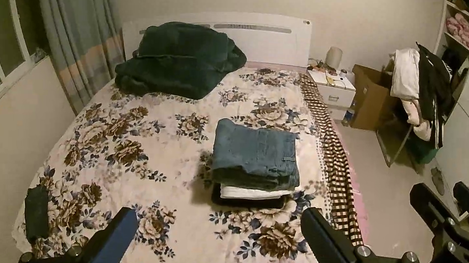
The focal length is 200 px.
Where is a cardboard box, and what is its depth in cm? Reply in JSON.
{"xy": [369, 98], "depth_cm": 145.6}
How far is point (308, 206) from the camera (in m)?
0.694
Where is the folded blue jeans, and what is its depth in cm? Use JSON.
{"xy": [256, 151], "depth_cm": 66.6}
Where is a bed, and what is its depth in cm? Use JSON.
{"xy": [164, 255], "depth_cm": 61.0}
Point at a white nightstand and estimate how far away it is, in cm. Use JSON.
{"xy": [335, 91], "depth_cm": 149.6}
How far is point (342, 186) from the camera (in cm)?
73.3
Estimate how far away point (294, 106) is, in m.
1.182
